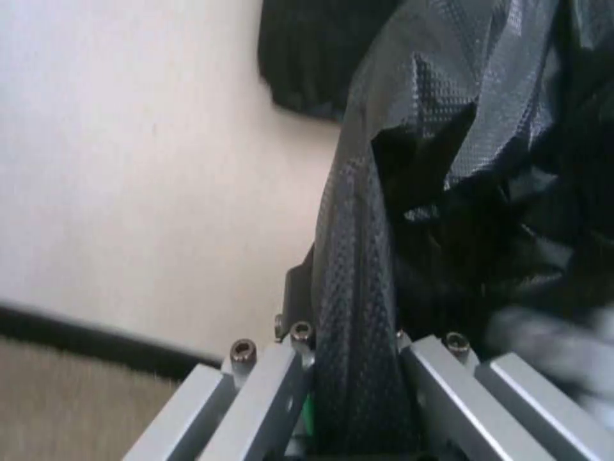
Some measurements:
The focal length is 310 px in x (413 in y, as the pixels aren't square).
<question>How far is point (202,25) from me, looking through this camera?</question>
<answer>Close to 31.8 cm.</answer>
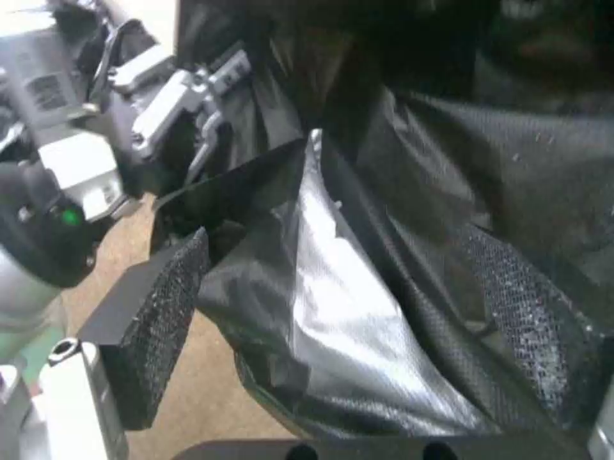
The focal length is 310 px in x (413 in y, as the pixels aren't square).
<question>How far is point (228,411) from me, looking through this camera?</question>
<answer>Close to 62.1 cm.</answer>
